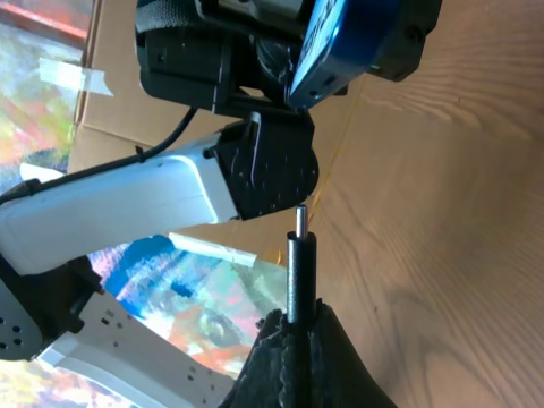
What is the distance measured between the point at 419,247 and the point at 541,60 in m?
0.212

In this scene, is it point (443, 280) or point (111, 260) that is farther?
point (111, 260)

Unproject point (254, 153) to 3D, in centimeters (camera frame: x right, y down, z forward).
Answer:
(-1.1, -3.2, 23.4)

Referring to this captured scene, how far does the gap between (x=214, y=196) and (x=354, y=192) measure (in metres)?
0.463

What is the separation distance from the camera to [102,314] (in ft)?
1.122

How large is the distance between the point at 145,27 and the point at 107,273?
2.867 feet

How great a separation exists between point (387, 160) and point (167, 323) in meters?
0.756

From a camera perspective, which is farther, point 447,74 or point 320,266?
point 320,266

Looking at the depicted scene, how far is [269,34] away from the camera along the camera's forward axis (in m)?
0.159

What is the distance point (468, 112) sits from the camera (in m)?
0.385

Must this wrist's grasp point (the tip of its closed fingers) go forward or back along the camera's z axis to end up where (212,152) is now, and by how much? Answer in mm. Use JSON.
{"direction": "forward", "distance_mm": 144}

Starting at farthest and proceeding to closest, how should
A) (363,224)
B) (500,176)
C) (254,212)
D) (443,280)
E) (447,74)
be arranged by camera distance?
(363,224), (447,74), (443,280), (500,176), (254,212)

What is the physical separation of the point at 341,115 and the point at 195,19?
0.657m

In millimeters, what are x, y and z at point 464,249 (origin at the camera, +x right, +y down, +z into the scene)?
(179, 43, 332)

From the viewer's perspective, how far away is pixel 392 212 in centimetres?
49.9

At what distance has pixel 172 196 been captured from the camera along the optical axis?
0.824ft

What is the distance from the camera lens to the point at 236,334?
1034 millimetres

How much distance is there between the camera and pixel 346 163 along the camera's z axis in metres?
0.766

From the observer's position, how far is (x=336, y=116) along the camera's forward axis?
0.830 metres

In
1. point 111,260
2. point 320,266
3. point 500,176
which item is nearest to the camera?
point 500,176

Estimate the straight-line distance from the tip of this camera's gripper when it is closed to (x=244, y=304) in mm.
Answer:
944

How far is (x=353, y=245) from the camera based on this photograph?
1.982 feet

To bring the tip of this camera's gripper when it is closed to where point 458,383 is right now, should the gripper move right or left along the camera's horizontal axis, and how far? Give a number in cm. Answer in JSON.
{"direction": "right", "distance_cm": 14.8}

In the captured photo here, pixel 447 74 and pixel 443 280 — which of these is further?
pixel 447 74

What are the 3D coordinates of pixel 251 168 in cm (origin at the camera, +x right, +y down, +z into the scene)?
(-1.3, -2.3, 23.9)

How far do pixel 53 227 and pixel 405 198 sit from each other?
0.389 m

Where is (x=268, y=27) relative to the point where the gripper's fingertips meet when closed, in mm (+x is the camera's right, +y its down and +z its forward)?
(-6, -110, 63)
